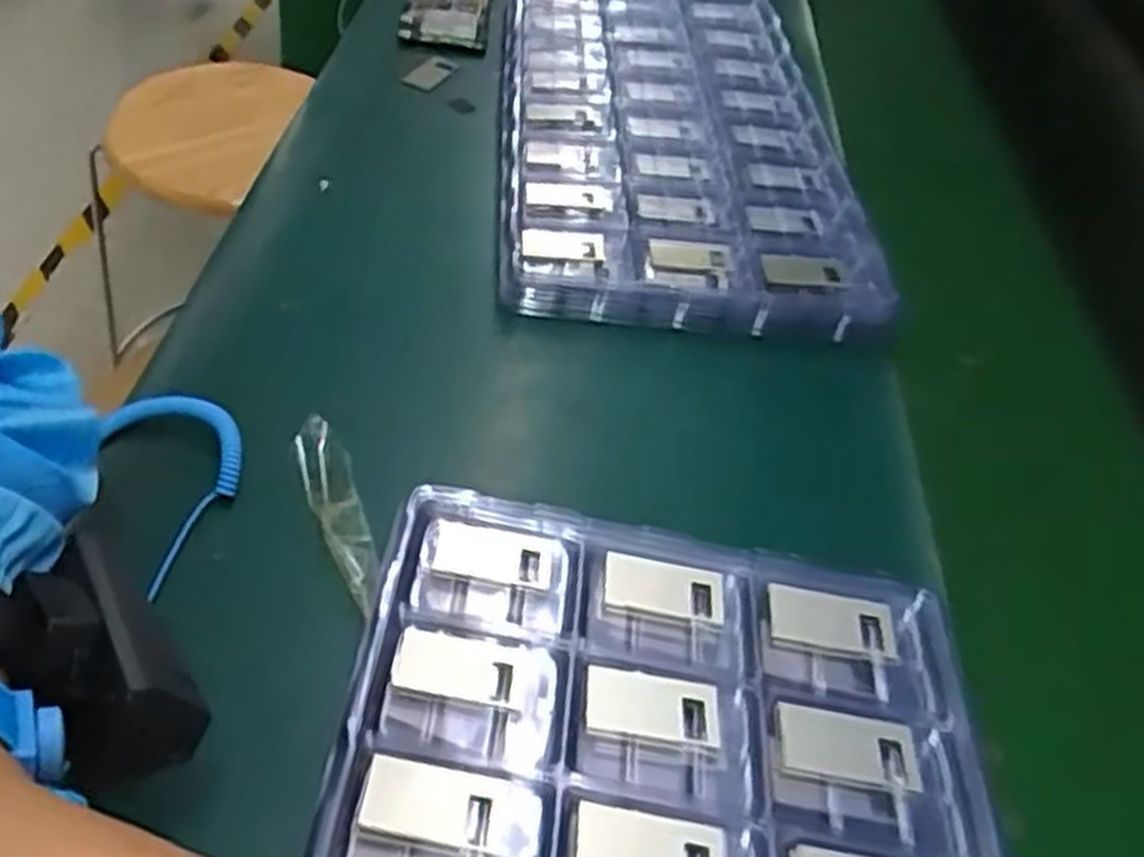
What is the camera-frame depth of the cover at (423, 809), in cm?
30.2
